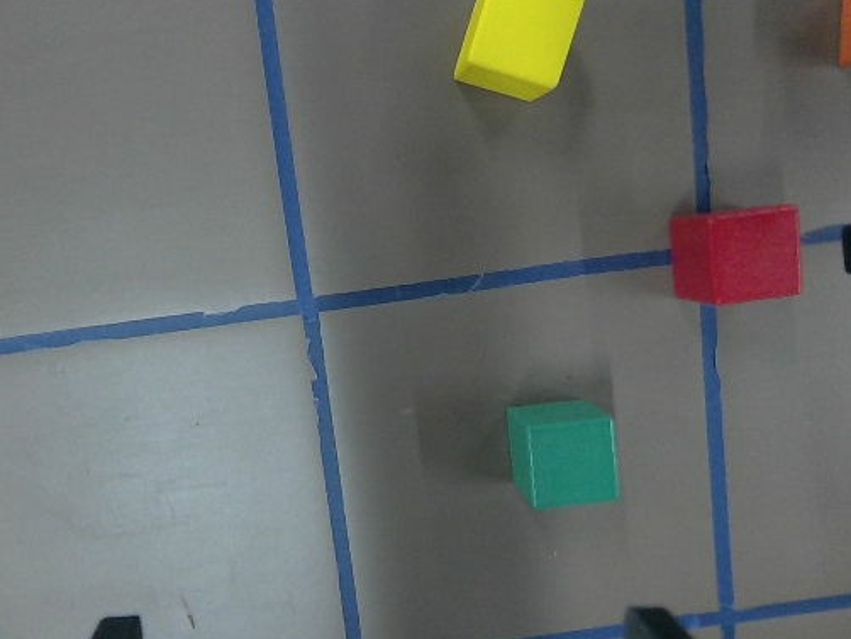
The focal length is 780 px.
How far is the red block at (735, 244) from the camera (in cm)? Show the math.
Actual span: about 5.0 cm
Edges: (732, 210), (742, 301)
Apparent span = sqrt((742 - 732)^2 + (301 - 210)^2) = 92 px
Distance from the camera = focal length * actual span / apparent span = 780 * 5.0 / 92 = 42.4 cm
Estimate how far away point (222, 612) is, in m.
0.511
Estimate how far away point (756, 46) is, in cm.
45.3
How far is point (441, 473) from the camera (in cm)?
49.5
